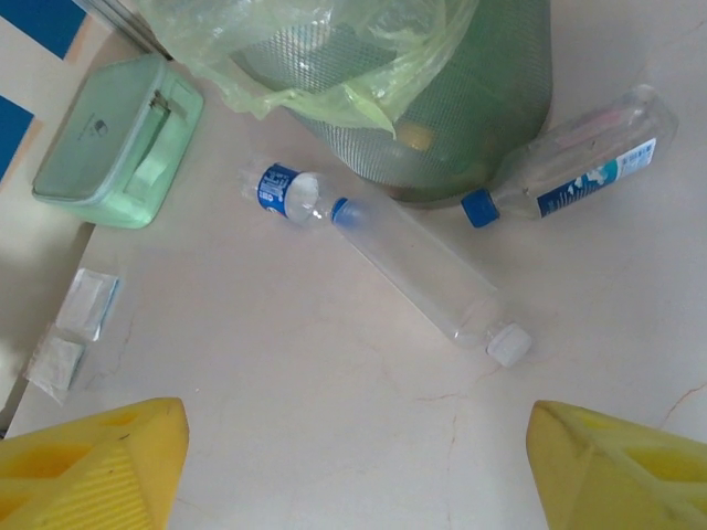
Q: If the fingertips moved straight toward the pale blue label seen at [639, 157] and could travel 600 mm, would they reach it?
[A] Yes
[B] No
A: [A]
Q: As seen from the wrist camera, should the blue-capped bottle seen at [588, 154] be pushed left or right so that it lines up with the gripper?
[A] left
[B] right
A: [A]
Q: Up or down in the image: which way must the white cap seen at [512, 342] move to reach the blue-capped bottle?
[A] up
[B] down
A: [A]
Q: in the photo, which way should the gripper shift sideways to get in line with the white cap seen at [512, 342]?
[A] left
[B] right
A: [B]
